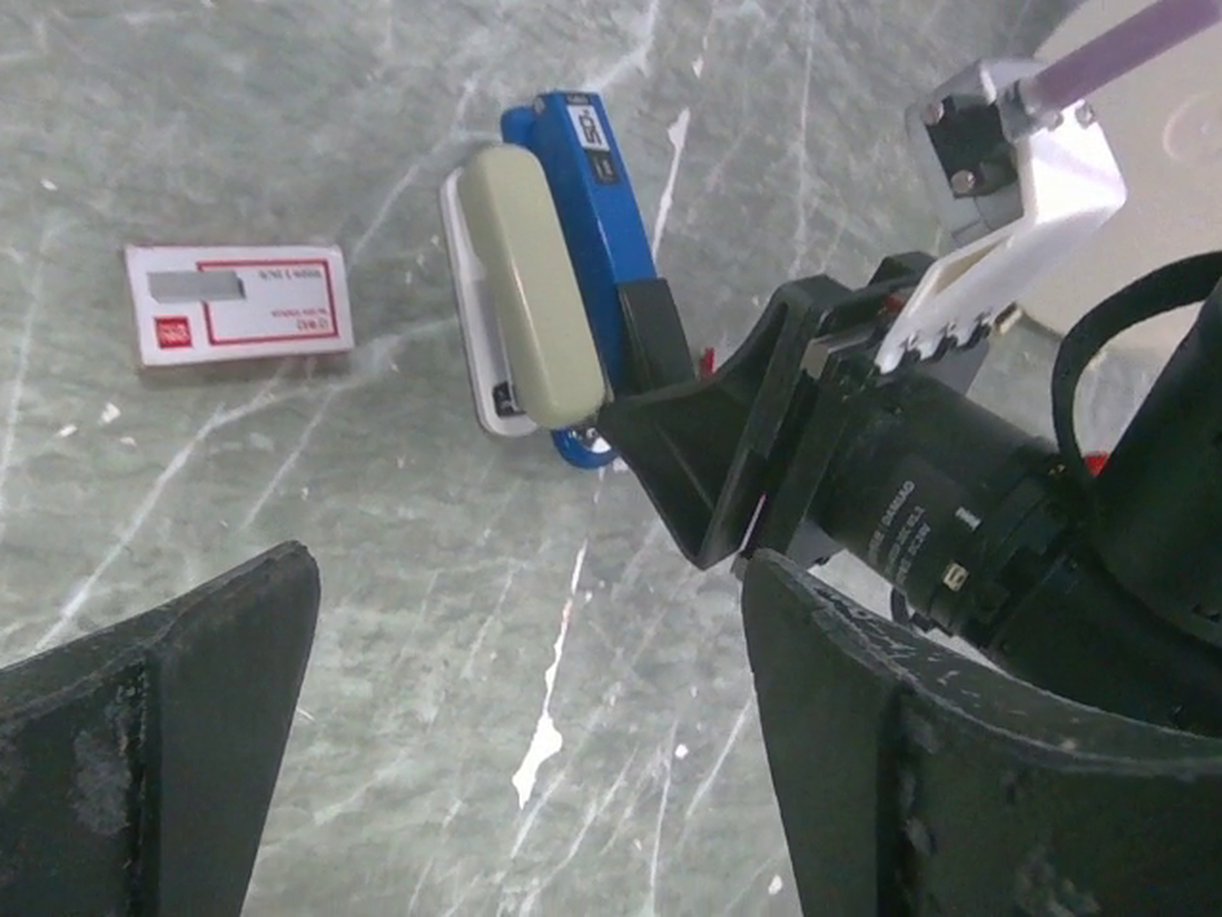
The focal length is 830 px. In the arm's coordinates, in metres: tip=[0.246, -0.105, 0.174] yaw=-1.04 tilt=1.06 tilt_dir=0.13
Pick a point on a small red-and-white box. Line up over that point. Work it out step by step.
Small red-and-white box: pixel (231, 300)
Spot straight below the gripper: (262, 528)
Offset right in the picture ≈ -0.017 m
Offset up in the picture ≈ 0.075 m
Picture right, in the arm's axes = (cos(yaw), sin(yaw)) = (cos(-1.04), sin(-1.04)) = (0.506, -0.862)
Picture up, in the arm's axes = (-sin(yaw), cos(yaw)) = (0.862, 0.506)
Move = offset right · picture right + offset up · picture up = -0.017 · (0.506, -0.862) + 0.075 · (0.862, 0.506) = (0.056, 0.053) m
Goal = tip + move = (0.246, -0.105) + (0.056, 0.053) = (0.302, -0.052) m
Distance to move = √(0.056² + 0.053²) = 0.077 m
Already lined up (within 0.02 m)? 0.077 ≥ 0.02, so no
